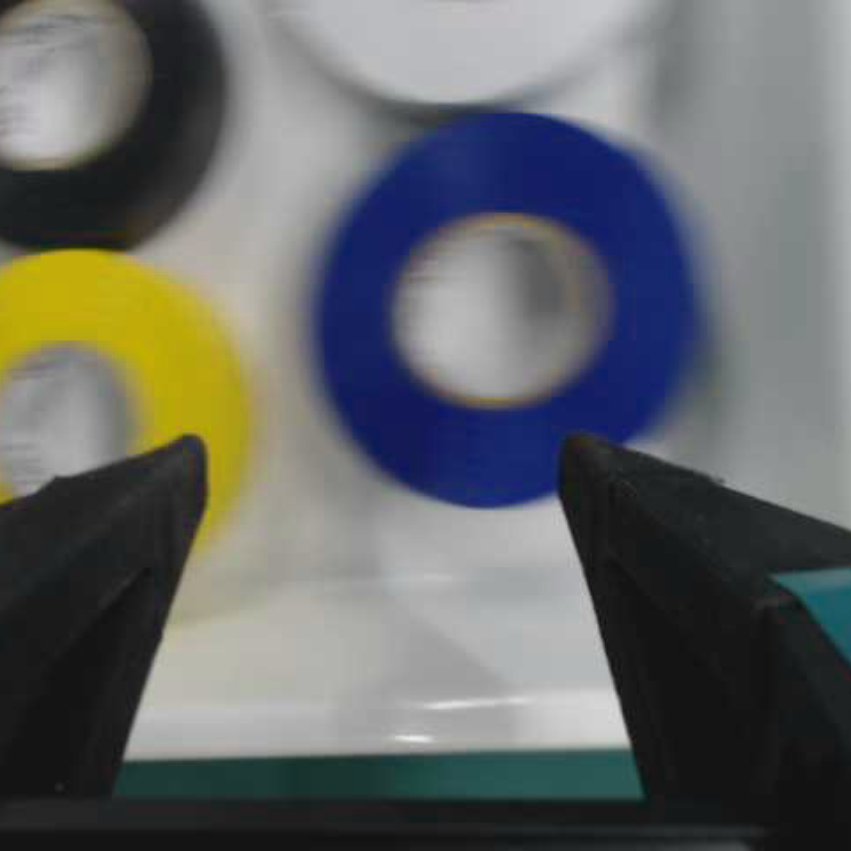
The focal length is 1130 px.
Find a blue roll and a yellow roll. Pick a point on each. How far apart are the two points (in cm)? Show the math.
Blue roll: pixel (502, 302), depth: about 22.5 cm
Yellow roll: pixel (77, 398), depth: about 25.3 cm
Offset across the image: about 9.3 cm
Depth offset = 25.3 - 22.5 = 2.8 cm
Distance = sqrt(offset across the image^2 + depth offset^2) = sqrt(9.3^2 + 2.8^2) = 9.7 cm
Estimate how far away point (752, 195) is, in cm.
21.3
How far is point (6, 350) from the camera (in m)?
0.241
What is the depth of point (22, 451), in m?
0.252
